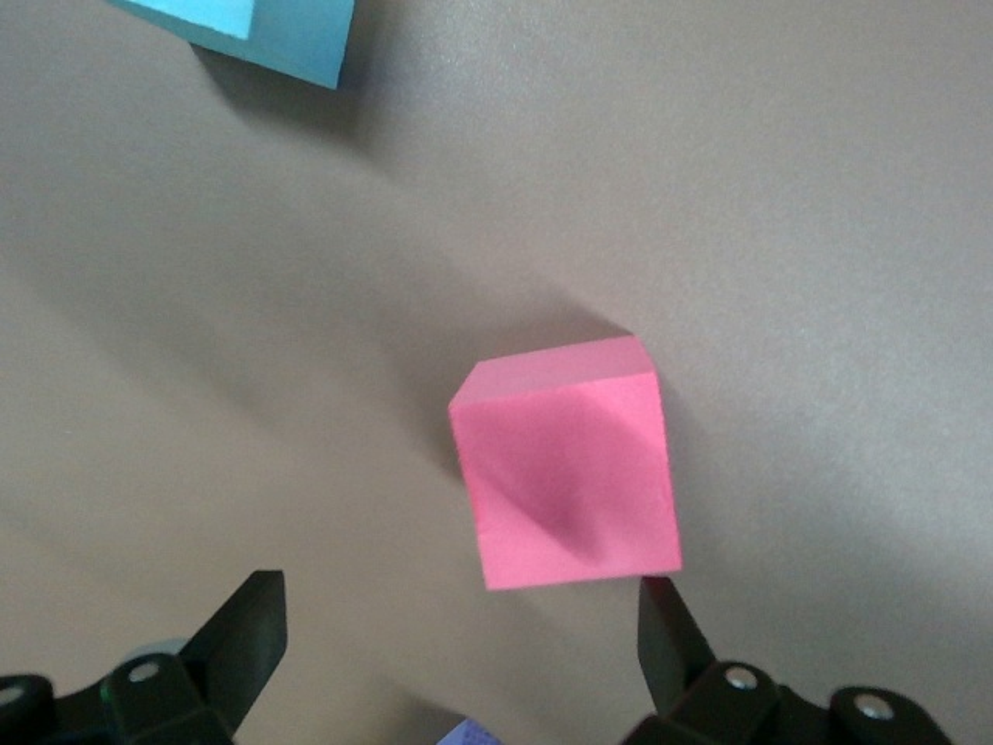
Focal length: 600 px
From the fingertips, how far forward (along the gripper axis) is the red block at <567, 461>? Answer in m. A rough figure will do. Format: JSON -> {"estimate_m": 0.01}
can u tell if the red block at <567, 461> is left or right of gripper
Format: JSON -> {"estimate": "right"}
